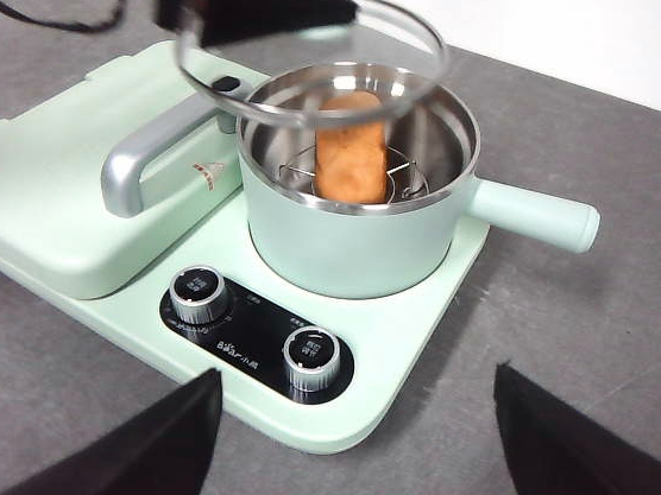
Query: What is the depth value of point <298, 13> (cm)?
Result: I'd estimate 28.9 centimeters.
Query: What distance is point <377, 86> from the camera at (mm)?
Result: That's 386 millimeters.
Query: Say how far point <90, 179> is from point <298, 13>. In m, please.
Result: It's about 0.189 meters.
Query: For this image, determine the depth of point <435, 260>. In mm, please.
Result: Estimated at 364 millimeters.
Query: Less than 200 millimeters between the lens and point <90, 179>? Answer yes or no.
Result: no
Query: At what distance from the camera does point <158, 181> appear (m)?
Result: Its depth is about 0.368 meters.
